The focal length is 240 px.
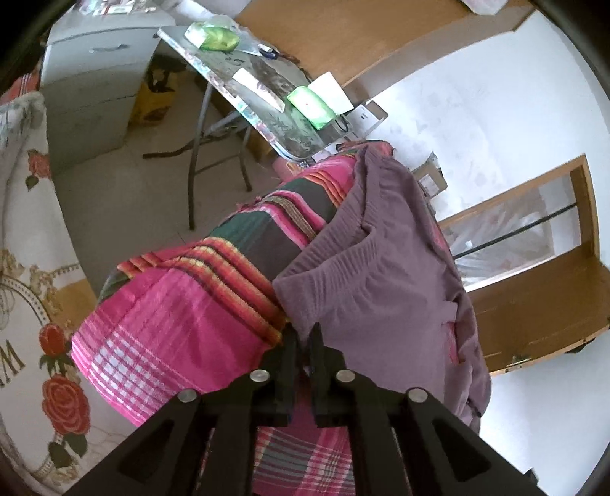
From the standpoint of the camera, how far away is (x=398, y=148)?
51.14 inches

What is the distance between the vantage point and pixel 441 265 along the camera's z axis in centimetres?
40.8

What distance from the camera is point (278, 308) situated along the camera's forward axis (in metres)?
0.131

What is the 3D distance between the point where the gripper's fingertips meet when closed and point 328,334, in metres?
0.024

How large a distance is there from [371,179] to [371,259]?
0.129 meters

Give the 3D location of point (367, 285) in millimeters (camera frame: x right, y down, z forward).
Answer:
(53, 15, 187)

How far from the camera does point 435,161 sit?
120.7cm

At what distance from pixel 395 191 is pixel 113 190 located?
0.919 meters

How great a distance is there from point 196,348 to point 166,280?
3.4 cm

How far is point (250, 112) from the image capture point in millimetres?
386

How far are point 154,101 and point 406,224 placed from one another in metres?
1.045

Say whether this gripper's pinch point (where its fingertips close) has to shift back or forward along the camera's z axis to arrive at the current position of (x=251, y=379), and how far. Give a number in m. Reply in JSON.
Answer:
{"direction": "back", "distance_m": 0.052}

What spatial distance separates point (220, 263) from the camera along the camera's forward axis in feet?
0.375

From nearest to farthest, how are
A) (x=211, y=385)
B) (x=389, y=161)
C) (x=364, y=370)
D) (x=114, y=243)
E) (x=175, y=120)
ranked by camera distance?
(x=211, y=385)
(x=364, y=370)
(x=389, y=161)
(x=114, y=243)
(x=175, y=120)

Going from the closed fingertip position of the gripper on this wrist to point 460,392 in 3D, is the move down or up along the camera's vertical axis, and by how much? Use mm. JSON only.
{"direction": "down", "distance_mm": 163}

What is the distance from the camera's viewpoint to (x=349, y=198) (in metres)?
0.222

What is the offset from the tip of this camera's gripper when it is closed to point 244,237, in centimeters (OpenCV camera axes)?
(-3.3, -5.2, 0.1)

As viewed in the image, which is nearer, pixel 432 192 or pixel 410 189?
pixel 410 189

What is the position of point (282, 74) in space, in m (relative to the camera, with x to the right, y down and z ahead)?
(-0.066, -0.628, 0.568)

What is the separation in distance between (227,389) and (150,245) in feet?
2.696

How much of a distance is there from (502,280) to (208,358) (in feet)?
7.720

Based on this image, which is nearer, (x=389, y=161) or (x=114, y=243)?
(x=389, y=161)

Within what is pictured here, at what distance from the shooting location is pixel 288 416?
6.7 centimetres

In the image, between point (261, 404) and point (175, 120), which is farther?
point (175, 120)

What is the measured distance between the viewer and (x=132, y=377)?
0.068m

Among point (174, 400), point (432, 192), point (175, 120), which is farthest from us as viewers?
point (432, 192)

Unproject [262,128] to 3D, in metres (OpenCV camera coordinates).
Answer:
(-0.079, -0.275, 0.401)
